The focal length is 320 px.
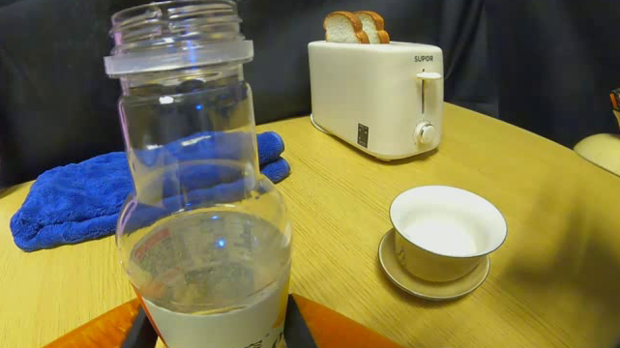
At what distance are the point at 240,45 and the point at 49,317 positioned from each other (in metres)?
0.24

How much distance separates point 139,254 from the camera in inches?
3.03

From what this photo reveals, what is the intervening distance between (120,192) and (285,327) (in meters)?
0.24

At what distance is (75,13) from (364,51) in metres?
0.39

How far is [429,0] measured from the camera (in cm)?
54.3

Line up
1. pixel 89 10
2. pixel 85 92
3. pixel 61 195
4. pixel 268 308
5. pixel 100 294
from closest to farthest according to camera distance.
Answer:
pixel 268 308
pixel 100 294
pixel 61 195
pixel 89 10
pixel 85 92

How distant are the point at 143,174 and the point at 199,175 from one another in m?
0.02

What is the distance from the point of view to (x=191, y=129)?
0.236 feet

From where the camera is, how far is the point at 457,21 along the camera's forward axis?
0.56 meters

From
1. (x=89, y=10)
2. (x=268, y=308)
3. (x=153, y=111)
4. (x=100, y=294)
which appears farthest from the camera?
(x=89, y=10)

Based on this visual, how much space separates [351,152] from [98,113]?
1.252ft

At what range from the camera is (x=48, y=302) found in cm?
15.6

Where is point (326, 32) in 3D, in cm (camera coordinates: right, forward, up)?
(3.7, 42.4, 23.9)

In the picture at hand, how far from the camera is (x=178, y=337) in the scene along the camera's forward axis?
0.09 meters

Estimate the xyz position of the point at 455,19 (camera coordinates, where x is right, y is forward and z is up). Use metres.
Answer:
(0.357, 0.563, 0.374)

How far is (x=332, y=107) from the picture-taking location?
1.470 feet

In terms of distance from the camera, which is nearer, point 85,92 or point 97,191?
point 97,191

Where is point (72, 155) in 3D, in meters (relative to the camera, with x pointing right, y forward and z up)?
(-0.368, 0.378, 0.034)

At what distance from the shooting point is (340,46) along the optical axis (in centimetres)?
38.0

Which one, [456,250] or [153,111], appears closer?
[153,111]

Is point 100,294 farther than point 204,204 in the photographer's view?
Yes

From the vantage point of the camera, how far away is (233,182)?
8.3 cm
